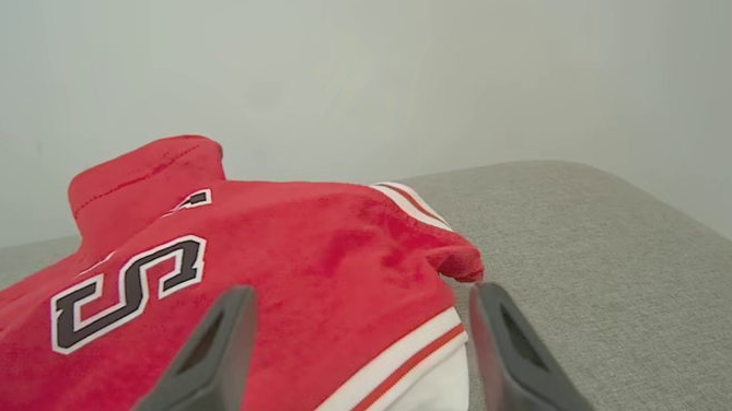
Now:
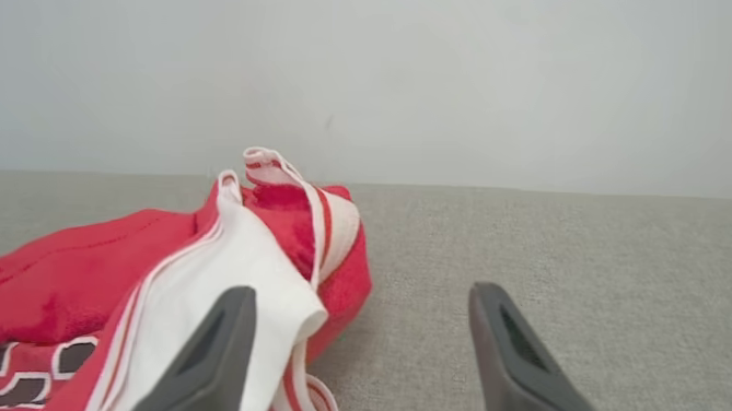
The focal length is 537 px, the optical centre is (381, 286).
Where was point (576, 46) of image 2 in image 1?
[295, 59]
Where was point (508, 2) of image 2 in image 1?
[222, 28]
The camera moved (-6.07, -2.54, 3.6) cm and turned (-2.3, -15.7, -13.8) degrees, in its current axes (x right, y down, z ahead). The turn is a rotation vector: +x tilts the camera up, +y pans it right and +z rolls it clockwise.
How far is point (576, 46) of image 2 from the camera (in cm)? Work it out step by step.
In image 1: (295, 59)
Lens distortion: small
Without the rotation = (295, 59) rotated by (2.3, 15.7, 13.8) degrees = (502, 35)
Disparity in x = 502 - 576 = -74 px
Pixels from centre = 502 - 381 = 121 px
Depth = (focal length * move right - pixels from centre * move ahead) / disparity = (537 * (-6.07) - 121 * 3.6) / (-74) = (-3259.59 - 435.6) / (-74) = -3695.19 / (-74) = 49.9 cm
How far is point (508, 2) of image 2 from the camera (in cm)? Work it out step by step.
In image 1: (222, 28)
Lens distortion: small
Without the rotation = (222, 28) rotated by (2.3, 15.7, 13.8) degrees = (438, -5)
Disparity in x = 438 - 508 = -70 px
Pixels from centre = 438 - 381 = 57 px
Depth = (focal length * move right - pixels from centre * move ahead) / disparity = (537 * (-6.07) - 57 * 3.6) / (-70) = (-3259.59 - 205.2) / (-70) = -3464.79 / (-70) = 49.5 cm
